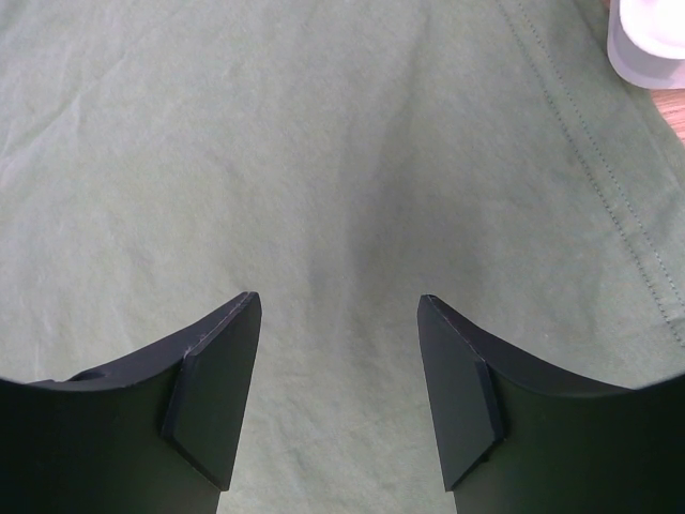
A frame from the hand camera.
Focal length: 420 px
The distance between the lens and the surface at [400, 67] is 0.183 meters.
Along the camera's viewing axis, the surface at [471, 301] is 0.175 meters out.
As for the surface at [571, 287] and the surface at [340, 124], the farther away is the surface at [340, 124].
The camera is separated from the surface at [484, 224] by 0.173 meters.
